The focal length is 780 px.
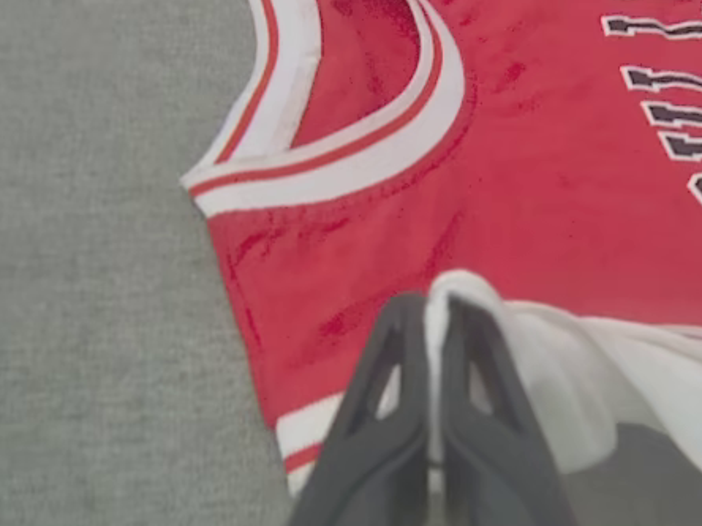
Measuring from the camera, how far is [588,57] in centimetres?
28.2

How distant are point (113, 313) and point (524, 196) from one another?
0.122 metres

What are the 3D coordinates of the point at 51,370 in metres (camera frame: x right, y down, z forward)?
(-0.072, 0.026, 0.200)

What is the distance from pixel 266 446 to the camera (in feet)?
0.623

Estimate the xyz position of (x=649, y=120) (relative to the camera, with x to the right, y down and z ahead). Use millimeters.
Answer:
(105, -50, 260)

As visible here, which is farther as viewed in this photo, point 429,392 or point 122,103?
point 122,103

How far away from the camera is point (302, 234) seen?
220 millimetres

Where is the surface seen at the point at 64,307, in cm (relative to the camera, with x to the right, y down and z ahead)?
(-7.2, 1.1, 21.0)

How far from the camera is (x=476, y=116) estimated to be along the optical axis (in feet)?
0.849

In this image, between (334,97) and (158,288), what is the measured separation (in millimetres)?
88

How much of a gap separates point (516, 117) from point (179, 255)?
0.391 ft

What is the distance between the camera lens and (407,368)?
9.0cm

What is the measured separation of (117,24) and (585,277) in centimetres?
18.8

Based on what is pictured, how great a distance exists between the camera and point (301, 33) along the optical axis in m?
0.284

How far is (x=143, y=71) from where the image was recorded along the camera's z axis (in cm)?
27.0

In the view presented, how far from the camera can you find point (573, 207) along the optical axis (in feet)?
0.767

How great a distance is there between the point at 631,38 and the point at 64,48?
0.207m

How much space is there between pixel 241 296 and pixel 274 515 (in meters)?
0.058

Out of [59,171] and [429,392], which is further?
[59,171]

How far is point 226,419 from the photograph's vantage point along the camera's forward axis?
19.3 cm
